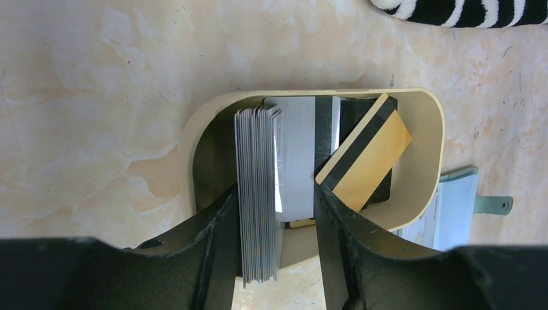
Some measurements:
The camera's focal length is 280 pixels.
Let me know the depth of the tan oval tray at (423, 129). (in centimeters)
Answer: Roughly 21.8 cm.
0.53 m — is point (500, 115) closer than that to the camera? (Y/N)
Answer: Y
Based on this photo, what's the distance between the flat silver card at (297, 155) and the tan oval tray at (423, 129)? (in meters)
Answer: 0.108 m or so.
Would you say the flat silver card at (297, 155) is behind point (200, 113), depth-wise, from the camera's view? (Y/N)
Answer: Y
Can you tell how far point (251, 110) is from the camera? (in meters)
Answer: Roughly 0.124 m.
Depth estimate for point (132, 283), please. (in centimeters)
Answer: Point (132, 283) sits about 4.2 cm away.
